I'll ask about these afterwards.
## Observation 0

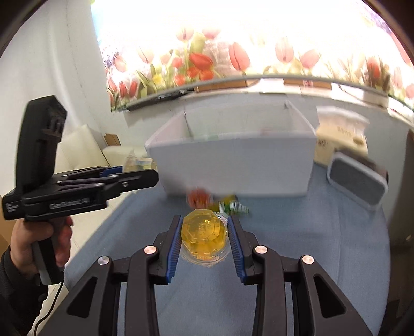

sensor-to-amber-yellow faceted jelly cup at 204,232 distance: 10.9 cm
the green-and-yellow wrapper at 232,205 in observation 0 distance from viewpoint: 23.4 cm
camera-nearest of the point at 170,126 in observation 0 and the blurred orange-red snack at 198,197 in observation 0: the blurred orange-red snack at 198,197 in observation 0
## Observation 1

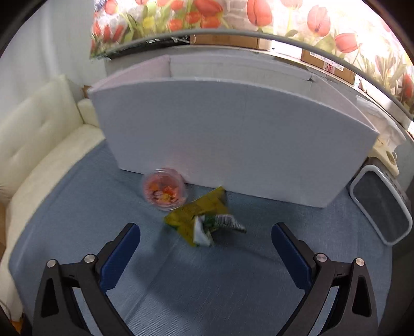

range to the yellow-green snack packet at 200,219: 11.7 cm
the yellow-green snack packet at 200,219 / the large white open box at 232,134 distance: 7.0 cm
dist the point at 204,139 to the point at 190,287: 12.9 cm
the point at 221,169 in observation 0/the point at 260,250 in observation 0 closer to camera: the point at 260,250 in observation 0
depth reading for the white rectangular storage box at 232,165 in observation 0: 24.8 cm
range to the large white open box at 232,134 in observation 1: 12.0 cm
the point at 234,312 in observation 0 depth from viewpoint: 13.8 cm
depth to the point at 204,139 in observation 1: 13.1 cm
